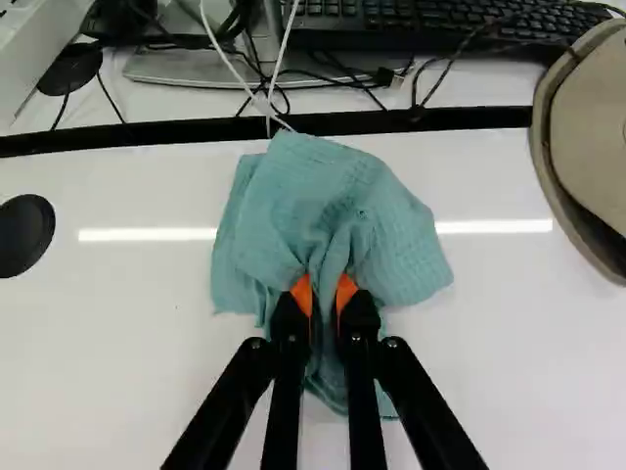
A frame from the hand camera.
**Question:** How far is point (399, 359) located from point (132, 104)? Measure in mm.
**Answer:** Best guess: 367 mm.

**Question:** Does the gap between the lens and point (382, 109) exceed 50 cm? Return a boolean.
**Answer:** False

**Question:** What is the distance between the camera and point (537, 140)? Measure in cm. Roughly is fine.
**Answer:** Close to 25 cm.

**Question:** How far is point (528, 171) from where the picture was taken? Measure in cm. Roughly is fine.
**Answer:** The camera is 24 cm from point (528, 171).

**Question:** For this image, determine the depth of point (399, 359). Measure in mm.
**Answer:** Point (399, 359) sits about 113 mm away.

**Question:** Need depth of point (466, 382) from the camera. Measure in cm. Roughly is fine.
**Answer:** About 19 cm.

